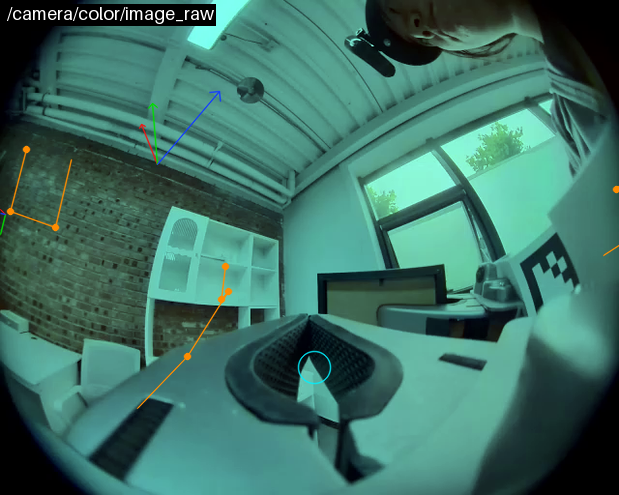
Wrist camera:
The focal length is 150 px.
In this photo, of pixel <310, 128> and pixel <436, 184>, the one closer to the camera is pixel <436, 184>.
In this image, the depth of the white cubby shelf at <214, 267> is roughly 1.10 meters.
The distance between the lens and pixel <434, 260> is 1.01 meters.
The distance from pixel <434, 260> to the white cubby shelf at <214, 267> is 1.88 meters.
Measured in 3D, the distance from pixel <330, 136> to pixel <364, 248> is 1.32 meters.
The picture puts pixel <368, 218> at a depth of 1.27 meters.
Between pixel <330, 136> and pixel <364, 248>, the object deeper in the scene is pixel <330, 136>.
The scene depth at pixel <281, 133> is 1.34 meters.
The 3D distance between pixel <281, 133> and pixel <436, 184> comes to 1.66 meters.
